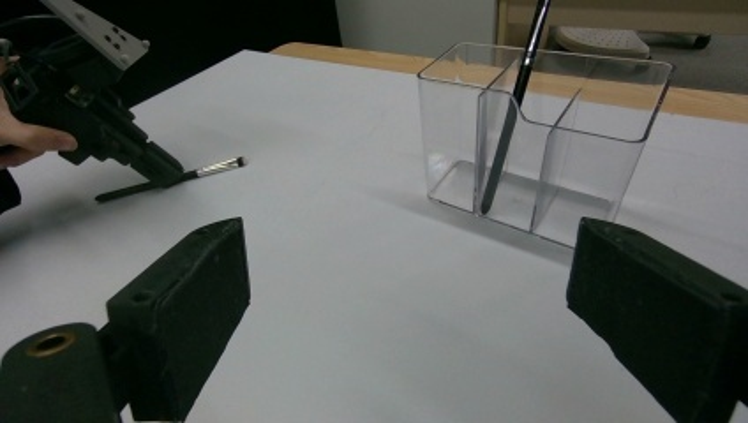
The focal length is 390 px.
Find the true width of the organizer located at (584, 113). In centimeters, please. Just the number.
12.5
